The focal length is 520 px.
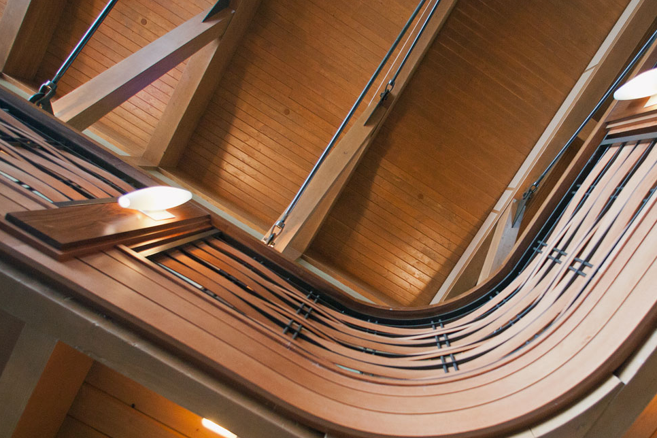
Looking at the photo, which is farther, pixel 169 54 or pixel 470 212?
pixel 470 212

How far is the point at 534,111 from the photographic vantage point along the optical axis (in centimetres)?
517

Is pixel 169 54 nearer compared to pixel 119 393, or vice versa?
pixel 119 393

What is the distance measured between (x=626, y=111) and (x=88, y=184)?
2835mm

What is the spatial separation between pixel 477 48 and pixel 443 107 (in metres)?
0.64

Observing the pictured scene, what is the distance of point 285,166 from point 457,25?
2200mm

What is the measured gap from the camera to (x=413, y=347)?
2.66 meters

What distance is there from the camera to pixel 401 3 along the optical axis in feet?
17.2

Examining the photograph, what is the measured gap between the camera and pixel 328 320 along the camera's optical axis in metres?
2.79

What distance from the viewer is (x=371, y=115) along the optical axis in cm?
500

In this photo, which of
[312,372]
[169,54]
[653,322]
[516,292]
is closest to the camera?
[653,322]

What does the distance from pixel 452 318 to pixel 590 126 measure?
2.93m

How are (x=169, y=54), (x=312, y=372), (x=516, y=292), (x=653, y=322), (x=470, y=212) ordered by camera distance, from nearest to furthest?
(x=653, y=322) < (x=312, y=372) < (x=516, y=292) < (x=169, y=54) < (x=470, y=212)

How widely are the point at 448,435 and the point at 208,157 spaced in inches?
182

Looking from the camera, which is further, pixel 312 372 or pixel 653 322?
pixel 312 372

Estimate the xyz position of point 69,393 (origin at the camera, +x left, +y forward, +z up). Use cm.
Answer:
(106, 230, -74)

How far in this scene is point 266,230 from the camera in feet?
19.0

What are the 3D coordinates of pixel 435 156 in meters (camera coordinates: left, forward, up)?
(-1.12, 5.36, 0.63)

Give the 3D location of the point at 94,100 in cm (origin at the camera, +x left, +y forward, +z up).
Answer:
(159, 403, 80)

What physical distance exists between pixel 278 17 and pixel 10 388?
427 cm

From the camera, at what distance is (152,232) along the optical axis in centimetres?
250

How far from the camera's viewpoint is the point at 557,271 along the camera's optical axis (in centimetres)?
238

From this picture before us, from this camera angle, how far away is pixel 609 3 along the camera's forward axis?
16.1 ft
